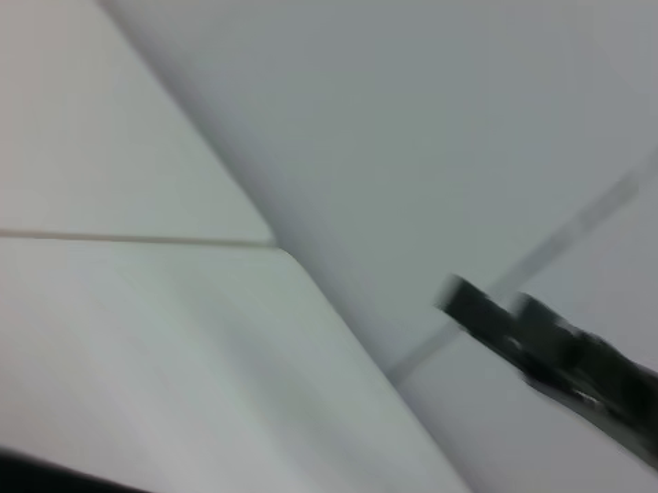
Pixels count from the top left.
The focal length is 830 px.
The picture puts the surface at [138, 365] at a depth of 0.476 m.
distance from the surface at [493, 453] to the surface at [24, 361] is roughly 0.512 m
The camera is separated from the surface at [24, 361] by 0.400 m.
The surface at [467, 18] has a depth from the camera of 0.778 m.
The surface at [268, 18] appears at a camera distance of 0.838 m.
The real-world distance between the surface at [316, 236] and the surface at [404, 271] is approximately 0.095 m.
Along the camera's viewing axis, the surface at [404, 271] is 0.809 m out.
